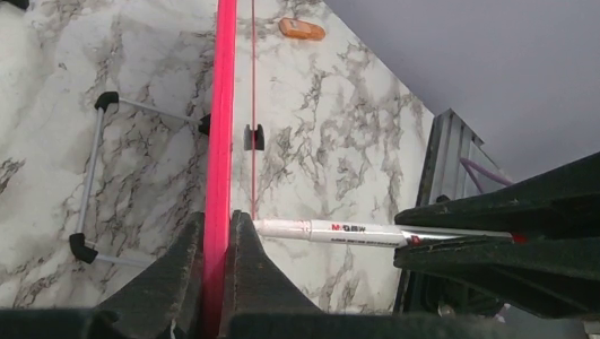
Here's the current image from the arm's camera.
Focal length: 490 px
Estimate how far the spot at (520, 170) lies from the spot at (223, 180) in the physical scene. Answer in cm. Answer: 89.6 centimetres.
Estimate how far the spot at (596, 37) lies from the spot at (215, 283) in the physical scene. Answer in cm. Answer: 81.4 centimetres.
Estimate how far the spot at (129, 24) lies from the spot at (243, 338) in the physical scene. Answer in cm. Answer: 50.3 centimetres.
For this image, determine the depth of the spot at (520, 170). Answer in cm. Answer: 91.6 centimetres.
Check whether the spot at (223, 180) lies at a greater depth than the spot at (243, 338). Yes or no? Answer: Yes.
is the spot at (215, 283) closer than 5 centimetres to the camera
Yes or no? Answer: No.
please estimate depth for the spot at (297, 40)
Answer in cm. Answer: 67.6 centimetres.
